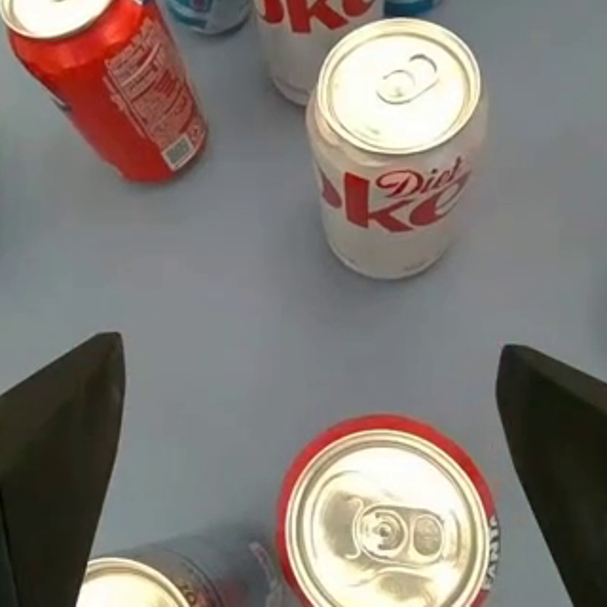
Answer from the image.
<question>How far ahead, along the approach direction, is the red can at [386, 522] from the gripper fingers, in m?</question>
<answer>0.036</answer>
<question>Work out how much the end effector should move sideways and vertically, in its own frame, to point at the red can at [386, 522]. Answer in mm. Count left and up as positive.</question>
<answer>-22, -67</answer>
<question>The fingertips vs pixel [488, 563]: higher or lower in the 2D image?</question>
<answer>higher</answer>
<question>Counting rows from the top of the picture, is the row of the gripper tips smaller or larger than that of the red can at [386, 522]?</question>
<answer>smaller</answer>
